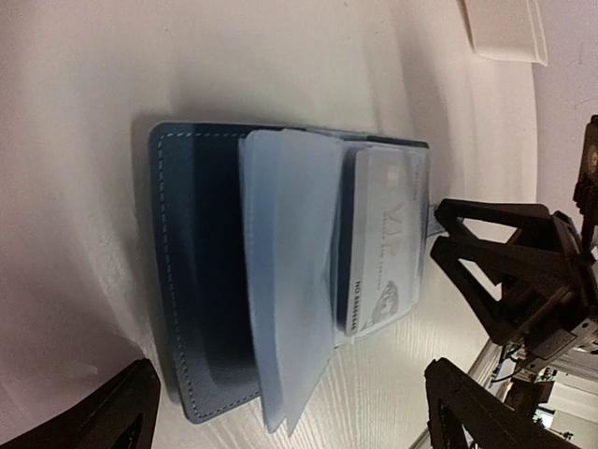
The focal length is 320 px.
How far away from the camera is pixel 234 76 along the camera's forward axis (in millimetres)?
101

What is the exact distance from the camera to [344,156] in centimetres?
12.7

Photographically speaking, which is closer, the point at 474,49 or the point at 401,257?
the point at 401,257

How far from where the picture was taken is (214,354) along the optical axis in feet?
0.33

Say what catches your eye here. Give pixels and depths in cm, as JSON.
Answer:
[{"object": "holder", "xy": [200, 281], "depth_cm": 9.5}, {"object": "pale VIP credit card", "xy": [382, 238], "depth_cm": 14.5}]

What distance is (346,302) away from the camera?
0.14 m

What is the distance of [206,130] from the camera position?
3.52 inches

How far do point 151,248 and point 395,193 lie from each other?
110mm

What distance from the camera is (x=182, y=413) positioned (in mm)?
105

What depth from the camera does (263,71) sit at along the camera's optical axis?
107 mm

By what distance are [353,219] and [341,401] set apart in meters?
0.12

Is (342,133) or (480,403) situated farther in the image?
(342,133)

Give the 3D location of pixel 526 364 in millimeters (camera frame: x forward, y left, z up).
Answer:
(143, -143, -88)

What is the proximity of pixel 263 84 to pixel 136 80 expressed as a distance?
0.04 meters

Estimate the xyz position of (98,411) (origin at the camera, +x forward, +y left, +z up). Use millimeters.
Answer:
(61, 49, -49)

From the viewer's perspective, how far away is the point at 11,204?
64 millimetres

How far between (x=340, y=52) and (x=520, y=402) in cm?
207.9

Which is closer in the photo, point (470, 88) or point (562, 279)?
point (562, 279)
